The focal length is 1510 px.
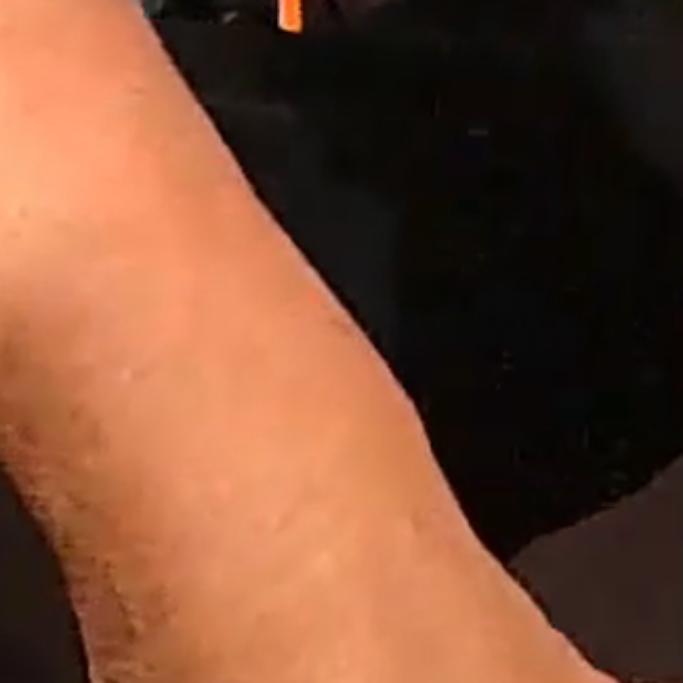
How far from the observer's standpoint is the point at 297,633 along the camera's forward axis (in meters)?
0.190

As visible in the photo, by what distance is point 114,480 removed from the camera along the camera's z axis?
0.188 metres

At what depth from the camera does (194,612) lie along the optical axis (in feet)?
0.619

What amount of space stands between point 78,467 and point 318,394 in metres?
0.031

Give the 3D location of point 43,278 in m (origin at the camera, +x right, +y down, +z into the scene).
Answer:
(-0.037, -0.008, 0.193)

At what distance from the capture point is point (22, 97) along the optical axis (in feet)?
0.659

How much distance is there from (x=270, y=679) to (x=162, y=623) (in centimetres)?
1.5

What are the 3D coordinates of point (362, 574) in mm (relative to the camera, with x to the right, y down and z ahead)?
(3, 29, 193)

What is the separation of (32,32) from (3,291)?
3.6 centimetres

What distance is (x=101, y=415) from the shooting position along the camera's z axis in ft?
0.617

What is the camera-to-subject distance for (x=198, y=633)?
0.189 m

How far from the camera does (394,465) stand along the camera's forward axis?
202 millimetres

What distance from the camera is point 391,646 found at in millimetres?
195

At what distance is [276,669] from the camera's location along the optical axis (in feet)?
0.624

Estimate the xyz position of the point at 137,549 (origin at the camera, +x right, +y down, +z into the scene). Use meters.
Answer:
(-0.024, 0.025, 0.189)
